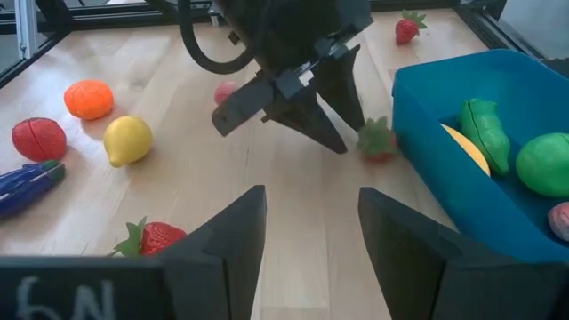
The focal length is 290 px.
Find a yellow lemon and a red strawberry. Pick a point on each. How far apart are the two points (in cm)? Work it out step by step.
Yellow lemon: at (127, 139), depth ≈ 28.0 cm
Red strawberry: at (407, 27), depth ≈ 41.2 cm
Difference in the image plane ≈ 37.0 cm
Depth difference = 41.2 - 28.0 = 13.2 cm
Straight-line distance = sqrt(difference in the image plane^2 + depth difference^2) = sqrt(37.0^2 + 13.2^2) = 39.3 cm
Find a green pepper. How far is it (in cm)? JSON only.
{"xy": [481, 124], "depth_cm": 26.0}
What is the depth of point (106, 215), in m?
0.260
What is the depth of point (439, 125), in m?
0.215
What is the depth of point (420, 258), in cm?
6.8
